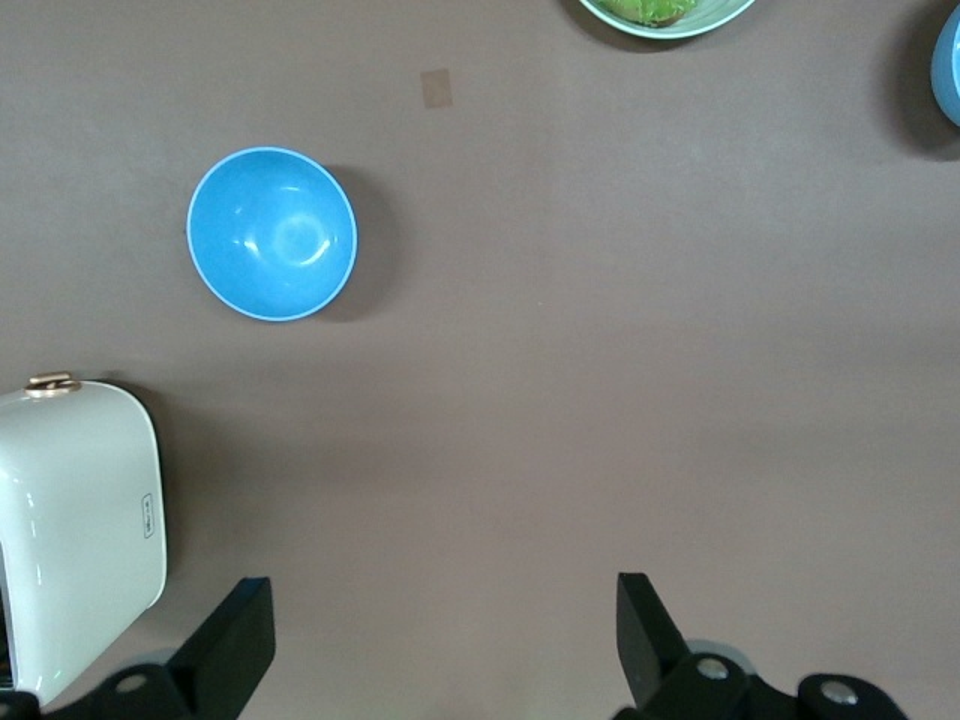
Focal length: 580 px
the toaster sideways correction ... Left 0.302m.
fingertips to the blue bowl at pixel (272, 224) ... 0.421m.
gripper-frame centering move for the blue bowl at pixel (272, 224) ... Left 0.174m; up 0.155m.
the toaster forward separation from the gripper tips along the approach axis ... 0.276m.
